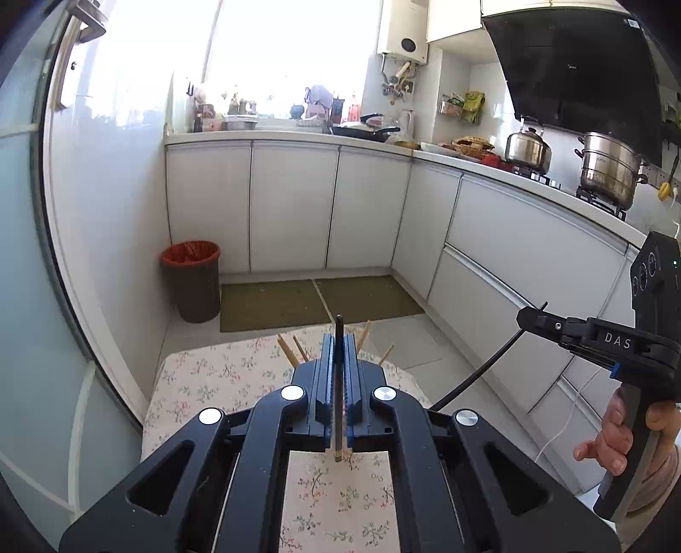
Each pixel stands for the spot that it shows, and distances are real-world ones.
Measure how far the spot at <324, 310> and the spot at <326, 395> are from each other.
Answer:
about 117 centimetres
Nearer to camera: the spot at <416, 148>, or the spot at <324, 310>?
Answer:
the spot at <324, 310>
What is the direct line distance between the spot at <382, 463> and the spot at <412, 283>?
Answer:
about 105 centimetres
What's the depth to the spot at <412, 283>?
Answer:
about 136 centimetres
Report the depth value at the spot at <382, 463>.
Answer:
about 40 centimetres
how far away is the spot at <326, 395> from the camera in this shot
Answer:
about 8 centimetres
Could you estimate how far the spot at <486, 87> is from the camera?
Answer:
about 118 centimetres
